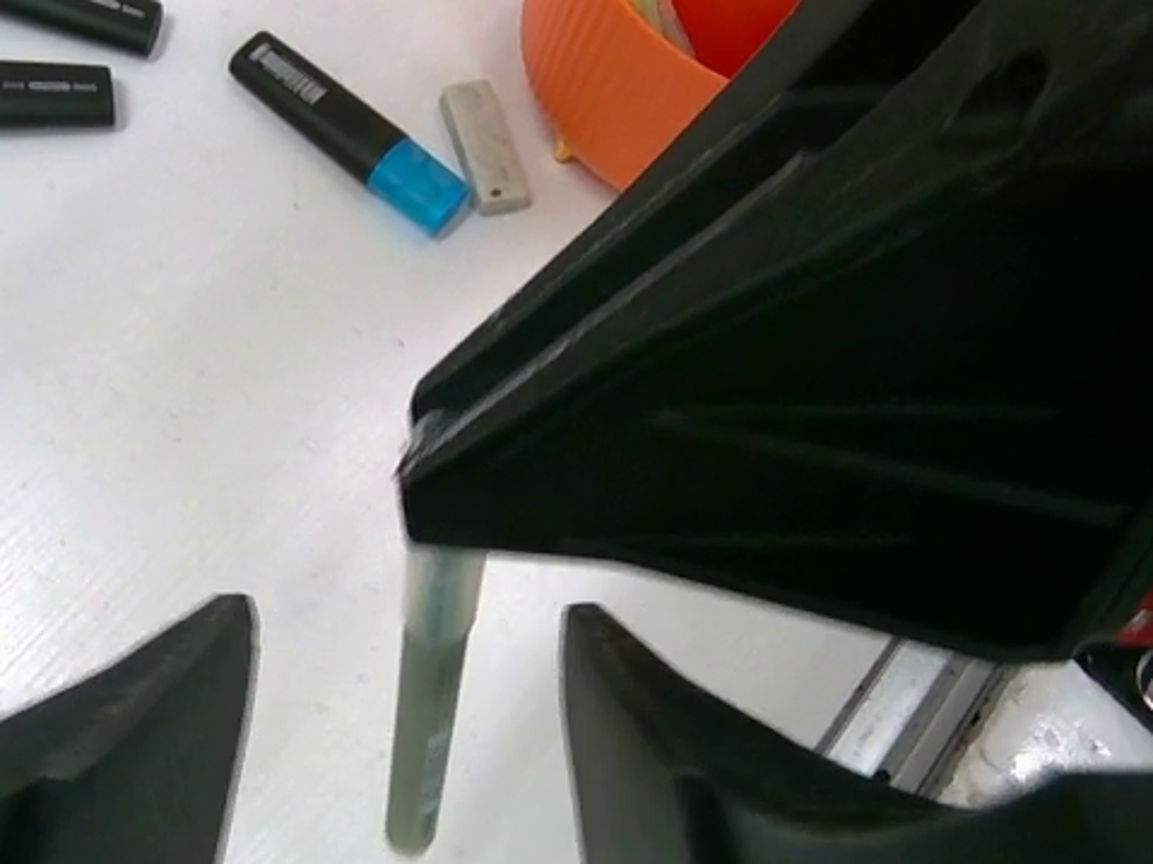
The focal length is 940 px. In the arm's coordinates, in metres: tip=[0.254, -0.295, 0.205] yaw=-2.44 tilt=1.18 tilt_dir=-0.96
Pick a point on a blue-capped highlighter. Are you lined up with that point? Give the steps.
Blue-capped highlighter: at (381, 157)
Going straight down, the gripper lands at: (309, 711)
Gap right in the picture ~ 0.016 m
Gap up in the picture ~ 0.206 m
Picture right, in the arm's axes = (cos(yaw), sin(yaw)) = (cos(-2.44), sin(-2.44)) = (-0.764, -0.645)
Picture up, in the arm's axes = (-sin(yaw), cos(yaw)) = (0.645, -0.764)
Move = gap right * picture right + gap up * picture up = 0.016 * (-0.764, -0.645) + 0.206 * (0.645, -0.764) = (0.121, -0.168) m
Target = tip + move = (0.254, -0.295) + (0.121, -0.168) = (0.375, -0.463) m
Distance to move = sqrt(0.121**2 + (-0.168)**2) = 0.207 m
Lined up (within 0.02 m)? 0.207 >= 0.02, so no
